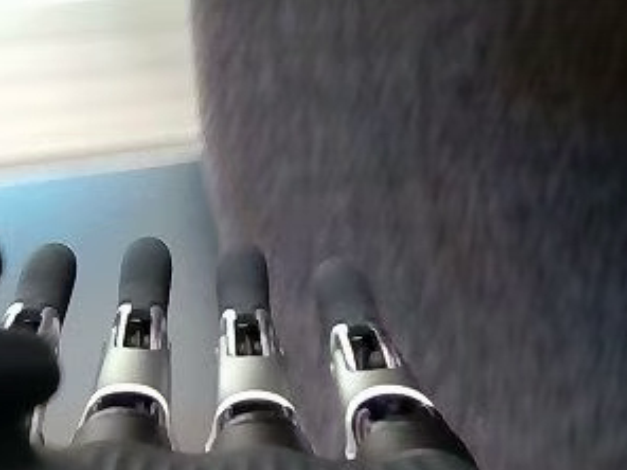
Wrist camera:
- Seen from the camera, which is farther off, point (x=68, y=11) or point (x=136, y=219)? Answer in a sentence.
- Of point (x=68, y=11) and point (x=136, y=219), the camera is farther from point (x=68, y=11).
- I'd like to know the distance between point (x=136, y=219) and point (x=68, y=11). Round it. Answer in a sentence.
- In the real scene, point (x=136, y=219) and point (x=68, y=11) are separated by 101 cm, point to point.
- Estimate the distance from the camera to point (x=172, y=24). Round it. Tell me briefly.
- Along the camera's viewing axis, point (x=172, y=24) is 148 cm out.
- What's the camera depth reading for point (x=26, y=47)? Round it. Tell me briefly.
- The distance from the camera to point (x=26, y=47) is 138 cm.
- Determine whether point (x=92, y=238) is located at a distance greater than 31 cm from the camera.
- yes
